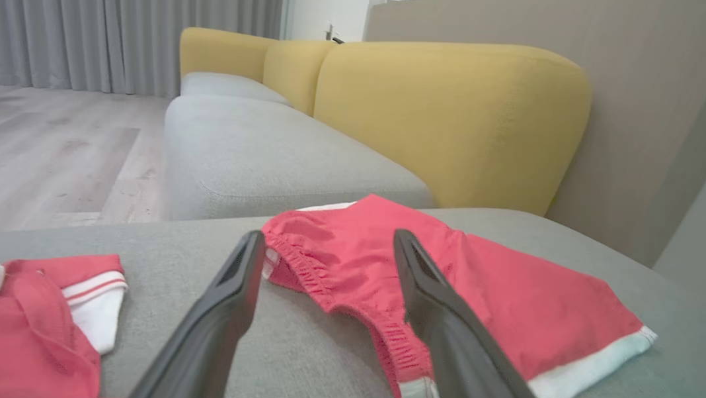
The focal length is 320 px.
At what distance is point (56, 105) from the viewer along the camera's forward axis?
2.11 m

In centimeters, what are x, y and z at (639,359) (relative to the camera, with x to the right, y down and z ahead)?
(25.5, 14.2, 28.8)

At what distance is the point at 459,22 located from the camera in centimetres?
123.6

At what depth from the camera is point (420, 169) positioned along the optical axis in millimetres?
912

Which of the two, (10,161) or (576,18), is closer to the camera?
(576,18)

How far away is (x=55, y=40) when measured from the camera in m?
2.50

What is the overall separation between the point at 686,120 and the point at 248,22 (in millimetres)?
3393

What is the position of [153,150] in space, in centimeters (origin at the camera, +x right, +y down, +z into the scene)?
(-104.5, -25.5, 162.2)

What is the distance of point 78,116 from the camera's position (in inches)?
76.80

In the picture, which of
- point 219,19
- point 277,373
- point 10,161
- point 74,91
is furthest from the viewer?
point 219,19

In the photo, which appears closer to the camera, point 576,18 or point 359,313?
point 359,313

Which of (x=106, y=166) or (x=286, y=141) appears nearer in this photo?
(x=286, y=141)

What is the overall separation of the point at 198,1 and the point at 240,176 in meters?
3.15

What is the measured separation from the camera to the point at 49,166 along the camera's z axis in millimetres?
1222

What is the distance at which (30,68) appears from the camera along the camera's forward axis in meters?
2.48

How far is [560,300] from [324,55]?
1548mm

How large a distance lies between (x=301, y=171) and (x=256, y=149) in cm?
13.1

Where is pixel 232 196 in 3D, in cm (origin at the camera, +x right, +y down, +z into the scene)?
(-21.3, -0.5, 55.7)

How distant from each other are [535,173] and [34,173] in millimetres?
1717

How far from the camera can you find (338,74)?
55.19 inches

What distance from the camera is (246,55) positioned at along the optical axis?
2493 millimetres

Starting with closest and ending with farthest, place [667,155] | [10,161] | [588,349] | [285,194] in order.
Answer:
[588,349] → [285,194] → [667,155] → [10,161]

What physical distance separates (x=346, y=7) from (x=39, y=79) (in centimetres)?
271.5
